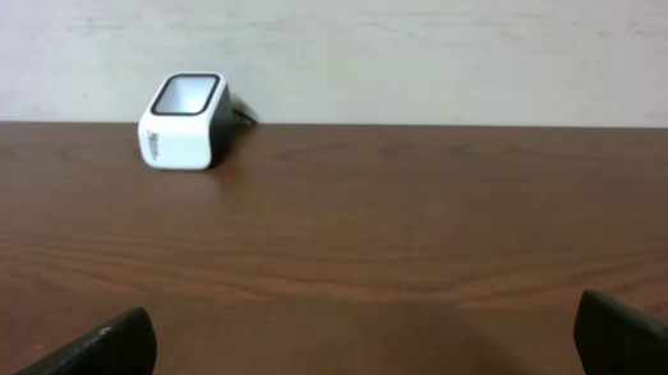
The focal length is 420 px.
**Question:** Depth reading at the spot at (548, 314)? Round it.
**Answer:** Roughly 29cm from the viewpoint.

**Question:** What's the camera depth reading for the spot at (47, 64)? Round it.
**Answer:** I'd say 61cm.

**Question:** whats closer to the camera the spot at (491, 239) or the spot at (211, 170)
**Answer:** The spot at (491, 239) is nearer the lens.

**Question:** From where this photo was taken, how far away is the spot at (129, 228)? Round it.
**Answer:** 40cm.

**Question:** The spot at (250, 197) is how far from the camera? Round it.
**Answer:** It's 44cm away.

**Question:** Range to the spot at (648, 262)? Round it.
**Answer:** Close to 32cm.

